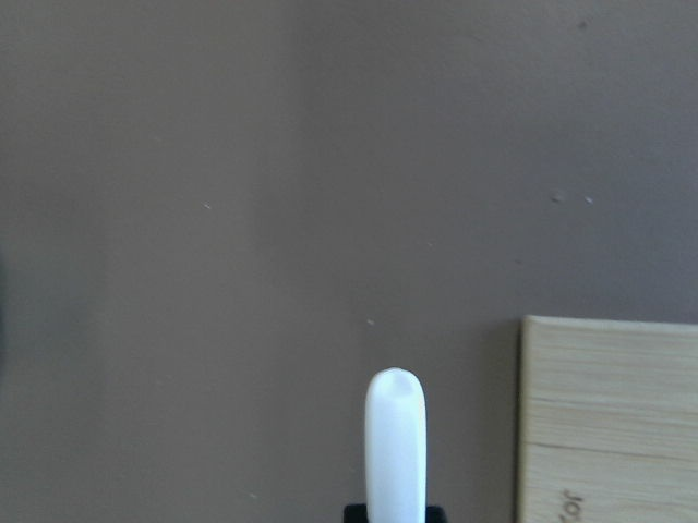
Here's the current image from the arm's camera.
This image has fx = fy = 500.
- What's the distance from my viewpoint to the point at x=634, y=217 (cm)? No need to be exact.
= 30
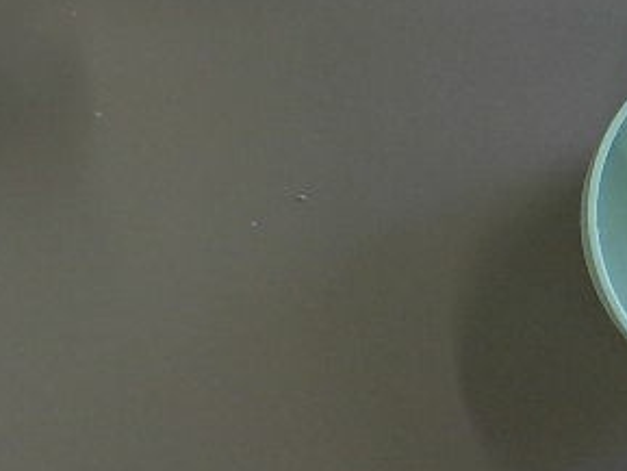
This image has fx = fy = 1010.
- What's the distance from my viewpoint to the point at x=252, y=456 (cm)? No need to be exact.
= 40
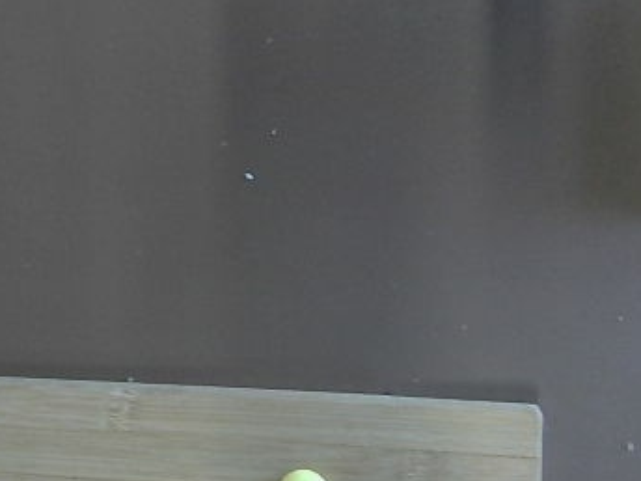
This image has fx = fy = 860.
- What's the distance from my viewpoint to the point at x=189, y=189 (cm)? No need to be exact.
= 41
